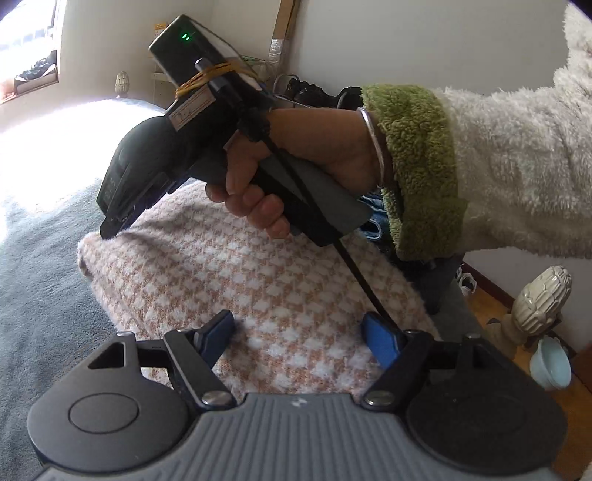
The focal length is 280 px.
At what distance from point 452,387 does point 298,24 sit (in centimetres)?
184.5

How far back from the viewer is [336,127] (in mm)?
163

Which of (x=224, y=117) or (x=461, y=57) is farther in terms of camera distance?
(x=461, y=57)

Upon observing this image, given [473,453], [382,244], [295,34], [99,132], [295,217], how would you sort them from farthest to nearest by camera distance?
[295,34] > [99,132] > [382,244] > [295,217] > [473,453]

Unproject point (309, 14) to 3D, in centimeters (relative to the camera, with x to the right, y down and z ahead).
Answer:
(7.4, -140.5, 118.1)

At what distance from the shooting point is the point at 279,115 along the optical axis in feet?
0.534

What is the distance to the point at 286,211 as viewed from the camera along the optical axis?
0.629 feet

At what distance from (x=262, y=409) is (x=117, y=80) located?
166.9cm

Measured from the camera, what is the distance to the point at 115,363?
0.075 m

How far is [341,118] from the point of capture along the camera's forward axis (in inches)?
6.46

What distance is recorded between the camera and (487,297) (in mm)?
1125

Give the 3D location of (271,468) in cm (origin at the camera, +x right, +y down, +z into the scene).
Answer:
(-0.5, 4.1, 4.0)

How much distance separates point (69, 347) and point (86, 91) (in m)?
2.006

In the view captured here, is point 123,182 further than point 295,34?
No

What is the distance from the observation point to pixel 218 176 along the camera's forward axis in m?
0.184

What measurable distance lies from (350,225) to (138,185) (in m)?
0.145

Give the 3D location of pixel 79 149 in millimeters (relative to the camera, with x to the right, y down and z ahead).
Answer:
(-605, -285, 552)

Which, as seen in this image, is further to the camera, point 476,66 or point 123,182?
point 476,66

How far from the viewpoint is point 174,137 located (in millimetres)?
152

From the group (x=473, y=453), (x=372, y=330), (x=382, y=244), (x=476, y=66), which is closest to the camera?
(x=473, y=453)

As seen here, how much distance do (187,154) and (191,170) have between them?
18 mm

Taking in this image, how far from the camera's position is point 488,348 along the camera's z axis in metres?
0.074

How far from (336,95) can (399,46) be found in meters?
0.442
